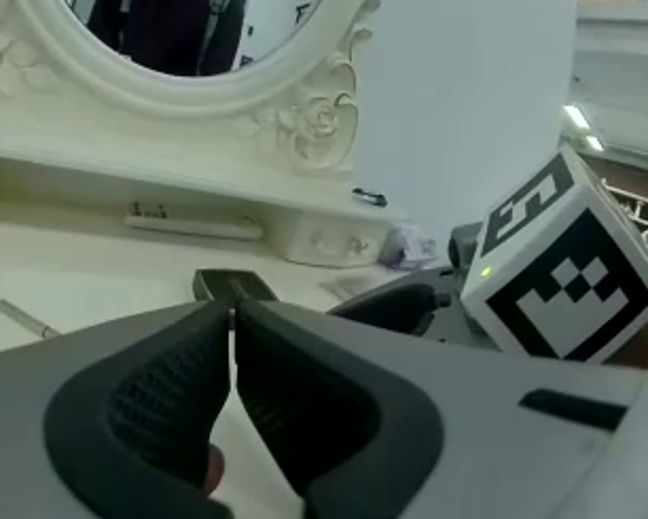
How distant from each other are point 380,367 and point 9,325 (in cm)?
22.1

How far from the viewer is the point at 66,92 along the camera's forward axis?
0.814 ft

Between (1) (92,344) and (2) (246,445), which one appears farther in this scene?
(2) (246,445)

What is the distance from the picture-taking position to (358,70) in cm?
47.4

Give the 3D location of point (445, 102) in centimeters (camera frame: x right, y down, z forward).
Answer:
(28.7, -32.5, 66.5)

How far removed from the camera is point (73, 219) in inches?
11.44

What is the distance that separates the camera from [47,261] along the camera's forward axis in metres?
0.219

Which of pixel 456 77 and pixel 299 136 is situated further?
pixel 456 77

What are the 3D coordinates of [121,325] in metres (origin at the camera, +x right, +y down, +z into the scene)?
(-0.055, 0.022, 0.082)

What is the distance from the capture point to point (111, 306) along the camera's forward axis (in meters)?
0.221

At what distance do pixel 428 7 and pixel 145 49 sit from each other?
0.549 meters

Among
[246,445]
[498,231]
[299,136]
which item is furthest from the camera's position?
[299,136]

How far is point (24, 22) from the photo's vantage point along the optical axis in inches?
6.89

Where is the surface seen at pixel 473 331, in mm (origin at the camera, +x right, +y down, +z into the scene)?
(71, 36, 162)

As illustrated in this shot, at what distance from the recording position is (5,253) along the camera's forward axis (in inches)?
7.65

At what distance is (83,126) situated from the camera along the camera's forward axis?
279 millimetres

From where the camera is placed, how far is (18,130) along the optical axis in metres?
0.208

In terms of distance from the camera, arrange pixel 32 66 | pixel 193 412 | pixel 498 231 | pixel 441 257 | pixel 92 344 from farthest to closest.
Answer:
pixel 441 257
pixel 32 66
pixel 498 231
pixel 193 412
pixel 92 344

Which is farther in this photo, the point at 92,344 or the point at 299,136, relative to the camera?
the point at 299,136

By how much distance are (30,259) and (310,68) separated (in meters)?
0.426

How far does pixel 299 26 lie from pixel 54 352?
506mm

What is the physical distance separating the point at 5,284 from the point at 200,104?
29.4cm

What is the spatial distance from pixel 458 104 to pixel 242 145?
55.3 cm
